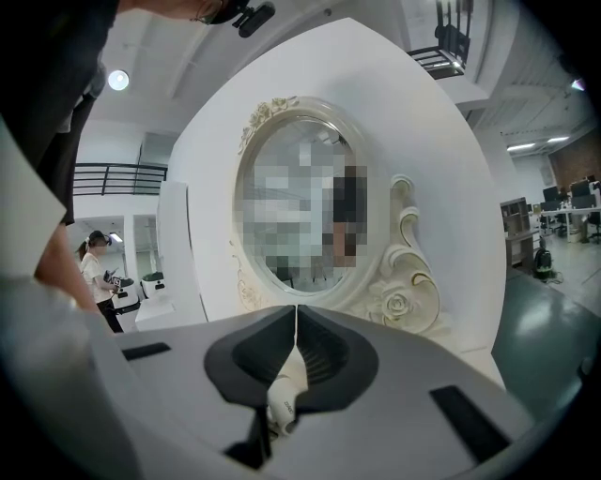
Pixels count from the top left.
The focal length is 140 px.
1. How far would I have to move to get from the spot at <218, 201> to the spot at <195, 126> in a straight line in meters? Digits only.
1.279
2. Which is nearer to the camera, would you say: the spot at <286, 193> or the spot at <186, 307>?
spot at <286, 193>
3. What's the depth of the spot at <218, 201> in this frame in meters? Digits only.
0.656
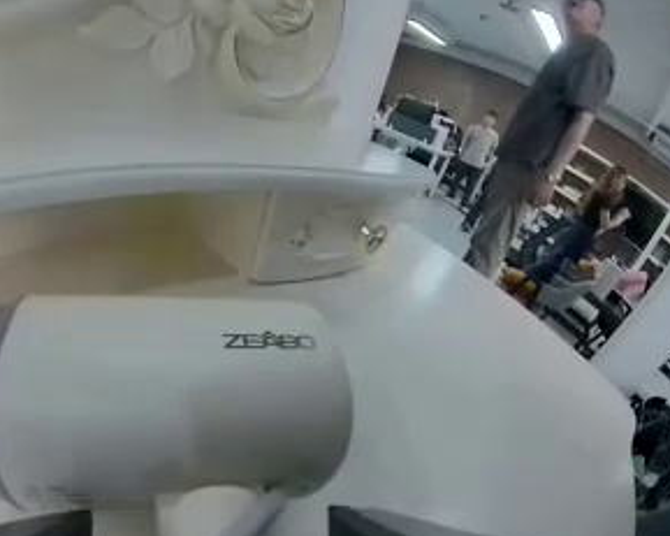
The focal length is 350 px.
4. How far would I have to move to get from the spot at <198, 242> to the spot at <47, 414> in a straight line in meters? Digits only.
0.236
5. Which is nearer to the camera, would you say: the spot at <198, 242> or the spot at <82, 465>?
spot at <82, 465>
6. What's the depth of the spot at <70, 323> in this frame in meters? Digits only.
0.071
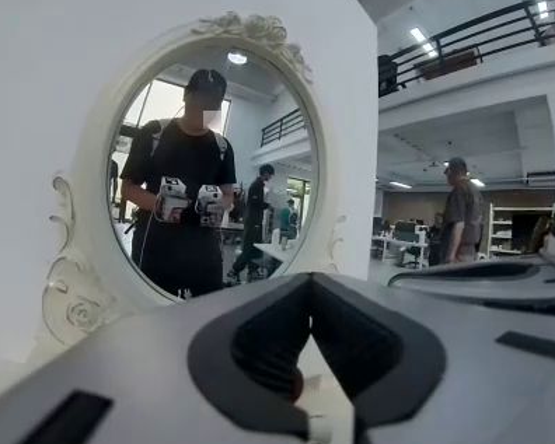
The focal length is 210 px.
7. How far would I have to move to get from the spot at <283, 55> to the spot at <150, 331> in a straight line in meters? Digits only.
0.530
8. Which is nearer to the camera, would you say: the spot at <121, 196> or the spot at <325, 107>?
spot at <121, 196>
9. What's the depth of the spot at <150, 331> in this frame in meters? Digits only.
0.066
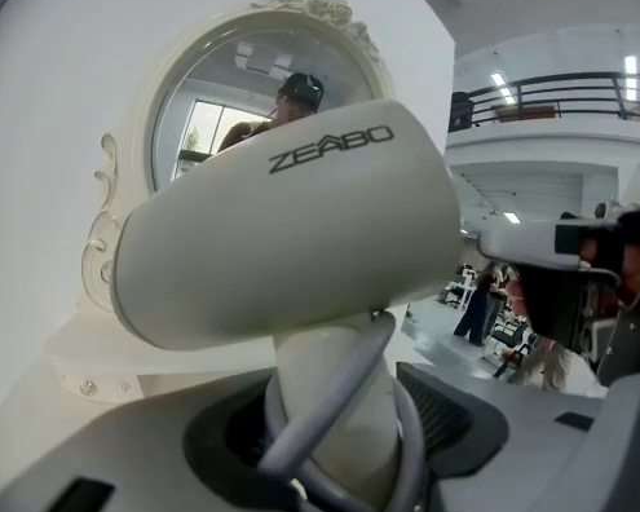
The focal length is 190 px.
10. How far would I have to move to get from the spot at <507, 137> to the spot at <340, 322> in a straight line in meters? Digits only.
2.816
11. What's the depth of the spot at <401, 146> in this frame in meters? Digits only.
0.064
